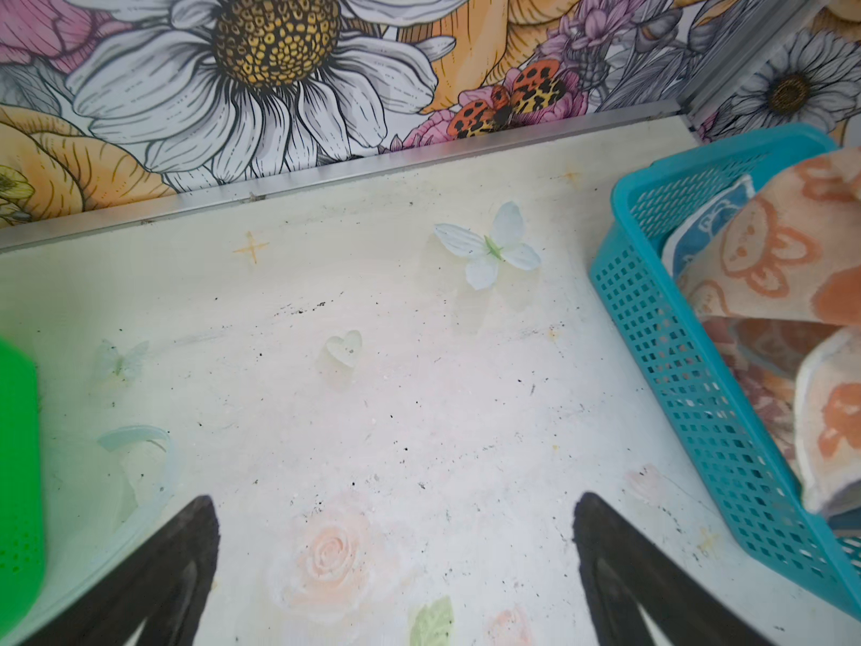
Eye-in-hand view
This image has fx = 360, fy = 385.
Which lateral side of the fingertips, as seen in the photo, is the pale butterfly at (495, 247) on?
right
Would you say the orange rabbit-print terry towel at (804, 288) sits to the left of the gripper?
no
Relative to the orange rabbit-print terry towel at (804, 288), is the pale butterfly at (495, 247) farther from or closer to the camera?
farther
